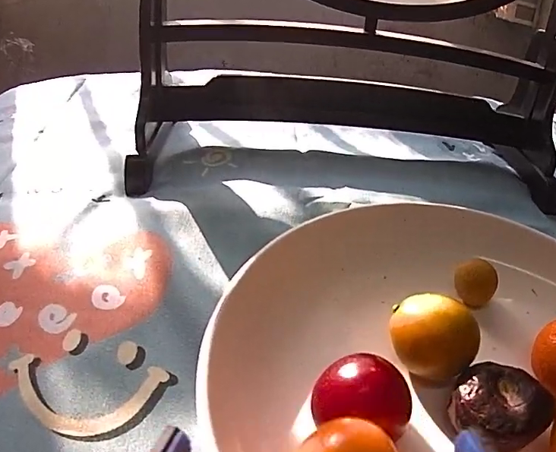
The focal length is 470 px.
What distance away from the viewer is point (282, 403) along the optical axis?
0.184 metres

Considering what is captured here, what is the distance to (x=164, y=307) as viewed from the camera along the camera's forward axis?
23.5cm

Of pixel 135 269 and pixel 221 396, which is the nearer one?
pixel 221 396

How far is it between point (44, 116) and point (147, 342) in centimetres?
34.1

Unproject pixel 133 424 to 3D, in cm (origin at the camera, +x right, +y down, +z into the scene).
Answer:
(-6.4, 8.2, 18.0)

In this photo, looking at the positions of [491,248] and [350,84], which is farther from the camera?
[350,84]

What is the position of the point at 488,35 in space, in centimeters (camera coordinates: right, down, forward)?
(44.9, -44.5, 90.7)

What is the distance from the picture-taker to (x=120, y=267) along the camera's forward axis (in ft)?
0.840

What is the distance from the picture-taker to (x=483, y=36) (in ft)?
2.986

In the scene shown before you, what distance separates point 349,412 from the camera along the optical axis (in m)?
0.156

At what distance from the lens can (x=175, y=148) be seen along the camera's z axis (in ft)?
1.291

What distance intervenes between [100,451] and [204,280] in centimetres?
11.0

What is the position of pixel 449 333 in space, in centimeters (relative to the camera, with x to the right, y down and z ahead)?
(7.3, 4.5, 18.6)

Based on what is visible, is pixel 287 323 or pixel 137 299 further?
pixel 137 299

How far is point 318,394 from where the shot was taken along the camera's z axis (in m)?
0.165

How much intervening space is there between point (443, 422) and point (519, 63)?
326mm

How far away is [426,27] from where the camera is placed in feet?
2.982

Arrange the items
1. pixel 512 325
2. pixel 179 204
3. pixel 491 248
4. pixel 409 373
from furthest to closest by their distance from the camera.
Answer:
pixel 179 204 → pixel 491 248 → pixel 512 325 → pixel 409 373

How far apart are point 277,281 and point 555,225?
0.876 feet

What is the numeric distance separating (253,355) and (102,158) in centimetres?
25.1

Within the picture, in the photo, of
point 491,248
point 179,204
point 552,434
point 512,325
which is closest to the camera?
point 552,434

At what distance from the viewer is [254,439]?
16.0cm

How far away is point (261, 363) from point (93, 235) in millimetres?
149
